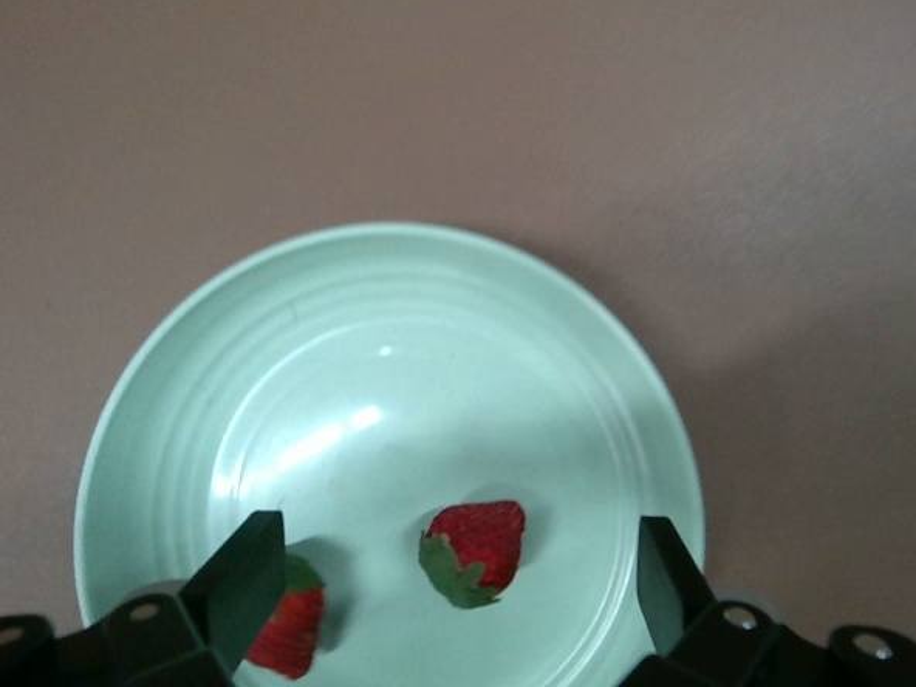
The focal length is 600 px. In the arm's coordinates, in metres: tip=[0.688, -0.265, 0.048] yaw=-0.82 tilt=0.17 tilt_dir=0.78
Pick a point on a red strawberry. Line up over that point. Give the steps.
Red strawberry: pixel (472, 540)
Where the gripper would land: (467, 528)
Offset right in the image: about 0.002 m
Offset up in the image: about -0.003 m
Image right, in the arm's axes = (cos(yaw), sin(yaw)) = (cos(-0.82), sin(-0.82)) = (0.682, -0.731)
Image up, in the arm's axes = (-sin(yaw), cos(yaw)) = (0.731, 0.682)
Move = offset right * image right + offset up * image up = 0.002 * (0.682, -0.731) + (-0.003) * (0.731, 0.682) = (-0.001, -0.004) m
Goal = tip + move = (0.688, -0.265) + (-0.001, -0.004) = (0.687, -0.269) m
Distance to move = sqrt((-0.001)^2 + (-0.004)^2) = 0.004 m
Lined up before moving (within 0.02 m)? 0.004 < 0.02, so yes
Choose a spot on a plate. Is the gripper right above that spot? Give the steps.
Plate: pixel (369, 376)
Where the gripper would land: (467, 528)
Offset right in the image: about -0.035 m
Offset up in the image: about 0.048 m
Image right, in the arm's axes = (cos(yaw), sin(yaw)) = (cos(-0.82), sin(-0.82)) = (0.682, -0.731)
Image up, in the arm's axes = (-sin(yaw), cos(yaw)) = (0.731, 0.682)
Move = offset right * image right + offset up * image up = -0.035 * (0.682, -0.731) + 0.048 * (0.731, 0.682) = (0.011, 0.058) m
Goal = tip + move = (0.688, -0.265) + (0.011, 0.058) = (0.699, -0.207) m
Distance to move = sqrt(0.011^2 + 0.058^2) = 0.059 m
Lined up (within 0.02 m)? 0.059 >= 0.02, so no
